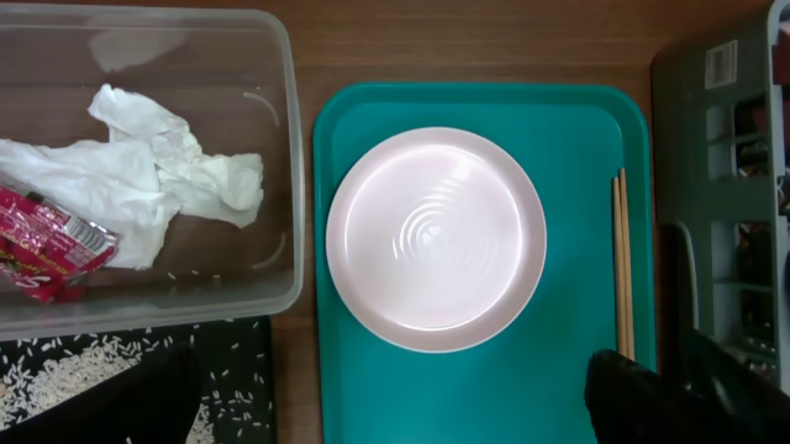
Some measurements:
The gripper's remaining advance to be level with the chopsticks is 24.9 cm.
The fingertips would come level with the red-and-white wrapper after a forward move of 17.9 cm.
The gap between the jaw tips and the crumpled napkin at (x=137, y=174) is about 28.8 cm.
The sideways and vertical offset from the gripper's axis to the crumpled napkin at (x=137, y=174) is 19.3 cm to the left and 2.6 cm down.
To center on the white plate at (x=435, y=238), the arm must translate right.
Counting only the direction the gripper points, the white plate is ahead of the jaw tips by 23.6 cm.
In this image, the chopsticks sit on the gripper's right.
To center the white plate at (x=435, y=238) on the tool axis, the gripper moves 3.4 cm to the right and 9.2 cm down.
